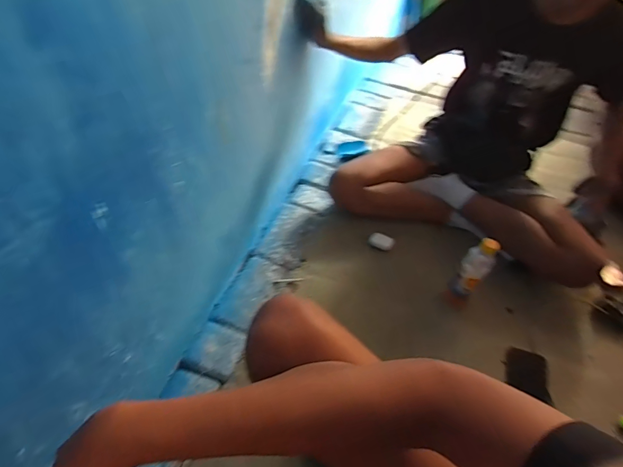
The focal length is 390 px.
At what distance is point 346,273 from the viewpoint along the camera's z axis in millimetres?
1023

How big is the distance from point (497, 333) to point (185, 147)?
80.2cm

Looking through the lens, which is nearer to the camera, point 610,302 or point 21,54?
point 21,54

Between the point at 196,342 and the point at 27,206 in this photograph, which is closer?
the point at 27,206

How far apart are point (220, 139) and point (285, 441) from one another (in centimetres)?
55.9

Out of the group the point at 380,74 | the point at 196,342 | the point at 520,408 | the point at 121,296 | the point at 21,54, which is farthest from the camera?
the point at 380,74

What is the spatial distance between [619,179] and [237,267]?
1128 mm

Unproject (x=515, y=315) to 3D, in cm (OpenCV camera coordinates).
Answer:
(50.1, 20.2, 95.5)

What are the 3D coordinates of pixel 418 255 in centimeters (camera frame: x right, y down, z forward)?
(28.8, 6.0, 104.9)

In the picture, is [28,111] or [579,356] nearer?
[28,111]

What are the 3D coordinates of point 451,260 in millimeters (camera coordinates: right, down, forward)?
(376, 74, 1046)

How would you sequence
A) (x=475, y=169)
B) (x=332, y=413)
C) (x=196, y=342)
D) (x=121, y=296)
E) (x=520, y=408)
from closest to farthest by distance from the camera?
(x=520, y=408) < (x=332, y=413) < (x=121, y=296) < (x=196, y=342) < (x=475, y=169)

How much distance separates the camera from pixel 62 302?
48.4 cm

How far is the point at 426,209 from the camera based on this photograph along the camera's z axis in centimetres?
112.2

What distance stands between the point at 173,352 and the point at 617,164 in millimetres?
1301

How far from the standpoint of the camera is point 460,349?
2.924 ft

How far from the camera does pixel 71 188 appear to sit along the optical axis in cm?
44.6

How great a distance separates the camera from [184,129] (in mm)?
607

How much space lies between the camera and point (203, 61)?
0.598m

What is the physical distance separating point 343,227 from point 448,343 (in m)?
0.430

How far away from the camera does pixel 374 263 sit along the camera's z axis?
1.055 meters

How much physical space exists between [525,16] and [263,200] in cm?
77.2

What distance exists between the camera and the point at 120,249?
1.836 feet
